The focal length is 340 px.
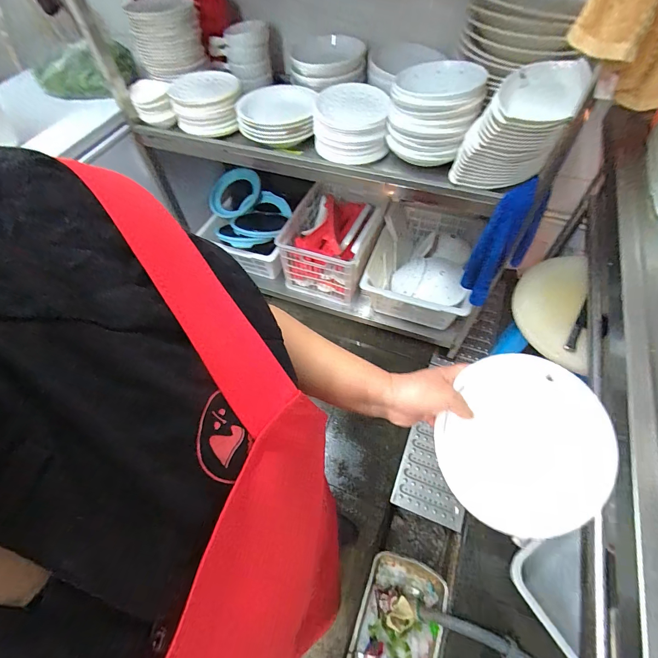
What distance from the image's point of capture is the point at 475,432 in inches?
16.19

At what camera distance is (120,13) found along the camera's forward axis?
46.67 inches

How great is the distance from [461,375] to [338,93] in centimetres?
89.2

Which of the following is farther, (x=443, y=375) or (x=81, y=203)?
(x=443, y=375)

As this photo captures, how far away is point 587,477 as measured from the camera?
393 mm

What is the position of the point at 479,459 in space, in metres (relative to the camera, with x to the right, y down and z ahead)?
(0.181, 0.156, 0.408)

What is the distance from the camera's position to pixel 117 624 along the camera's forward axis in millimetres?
159

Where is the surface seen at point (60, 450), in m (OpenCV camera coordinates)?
(-0.119, 0.054, 0.150)

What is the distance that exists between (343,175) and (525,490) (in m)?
0.843

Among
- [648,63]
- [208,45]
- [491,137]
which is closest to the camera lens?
[648,63]

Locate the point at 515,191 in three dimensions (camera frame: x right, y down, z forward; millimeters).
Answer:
(460, -339, 836)

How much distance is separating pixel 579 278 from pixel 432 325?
499 mm

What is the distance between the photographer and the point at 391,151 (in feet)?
3.000

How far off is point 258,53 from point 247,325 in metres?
1.207

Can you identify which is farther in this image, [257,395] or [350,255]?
[350,255]

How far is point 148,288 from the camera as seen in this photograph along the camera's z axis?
21.0 centimetres

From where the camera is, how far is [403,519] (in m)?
1.255

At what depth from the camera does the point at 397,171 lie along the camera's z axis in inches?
35.52

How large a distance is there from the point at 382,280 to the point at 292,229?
44.1cm

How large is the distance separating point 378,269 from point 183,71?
89.5 cm

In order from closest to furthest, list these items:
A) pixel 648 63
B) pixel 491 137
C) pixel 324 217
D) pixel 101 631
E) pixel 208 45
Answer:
1. pixel 101 631
2. pixel 648 63
3. pixel 491 137
4. pixel 208 45
5. pixel 324 217

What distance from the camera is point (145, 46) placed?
3.225 ft

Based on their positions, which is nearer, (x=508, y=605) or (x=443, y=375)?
(x=443, y=375)
